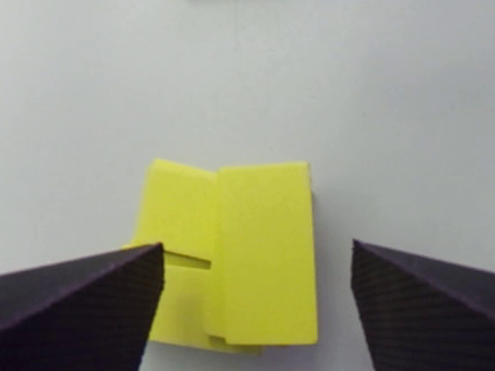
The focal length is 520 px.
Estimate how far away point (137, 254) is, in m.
0.113
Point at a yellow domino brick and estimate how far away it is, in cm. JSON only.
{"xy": [262, 263], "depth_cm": 12.0}
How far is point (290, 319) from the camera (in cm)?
11.5
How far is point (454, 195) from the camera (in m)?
0.141
